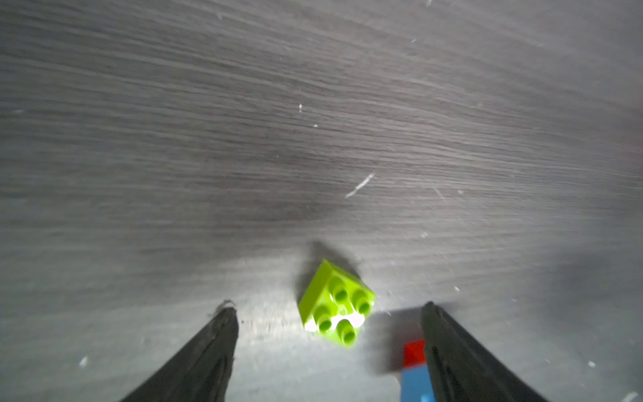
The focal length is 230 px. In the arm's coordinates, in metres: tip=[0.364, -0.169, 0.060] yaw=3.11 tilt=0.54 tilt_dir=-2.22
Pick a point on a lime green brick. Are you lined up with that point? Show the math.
Lime green brick: pixel (335, 303)
Spot straight below the gripper: (309, 290)
Gap right in the image ~ 0.011 m
Gap up in the image ~ -0.005 m
Image right, in the arm's axes = (cos(yaw), sin(yaw)) = (cos(3.11), sin(3.11)) = (-1.000, 0.032)
Image up, in the arm's axes = (-sin(yaw), cos(yaw)) = (-0.032, -1.000)
Move = gap right * image right + gap up * image up = 0.011 * (-1.000, 0.032) + (-0.005) * (-0.032, -1.000) = (-0.011, 0.005) m
New position = tip + move = (0.364, -0.169) + (-0.011, 0.005) = (0.353, -0.164) m
Length of the move = sqrt((-0.011)**2 + 0.005**2) = 0.012 m
Lined up (within 0.02 m)? 0.012 < 0.02, so yes
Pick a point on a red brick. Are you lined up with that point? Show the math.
Red brick: pixel (413, 353)
Spot straight below the gripper: (309, 290)
Gap right in the image ~ 0.076 m
Gap up in the image ~ -0.056 m
Image right, in the arm's axes = (cos(yaw), sin(yaw)) = (cos(3.11), sin(3.11)) = (-1.000, 0.032)
Image up, in the arm's axes = (-sin(yaw), cos(yaw)) = (-0.032, -1.000)
Move = gap right * image right + gap up * image up = 0.076 * (-1.000, 0.032) + (-0.056) * (-0.032, -1.000) = (-0.074, 0.058) m
New position = tip + move = (0.364, -0.169) + (-0.074, 0.058) = (0.290, -0.111) m
Length of the move = sqrt((-0.074)**2 + 0.058**2) = 0.094 m
Lined up (within 0.02 m)? 0.094 >= 0.02, so no
